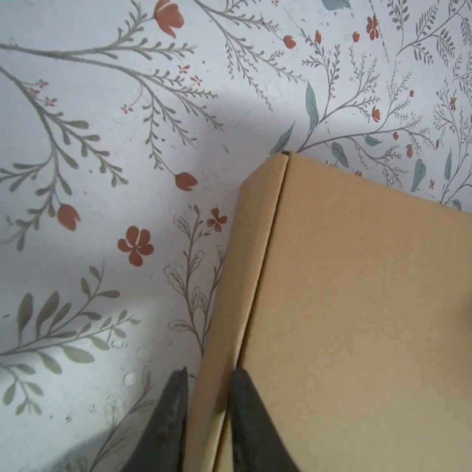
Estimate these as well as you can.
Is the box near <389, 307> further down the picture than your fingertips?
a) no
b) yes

a) no

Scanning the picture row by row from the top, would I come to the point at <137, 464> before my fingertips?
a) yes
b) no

b) no

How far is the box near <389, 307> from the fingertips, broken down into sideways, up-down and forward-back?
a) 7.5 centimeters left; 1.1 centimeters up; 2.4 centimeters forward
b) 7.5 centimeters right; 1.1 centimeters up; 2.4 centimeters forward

b) 7.5 centimeters right; 1.1 centimeters up; 2.4 centimeters forward

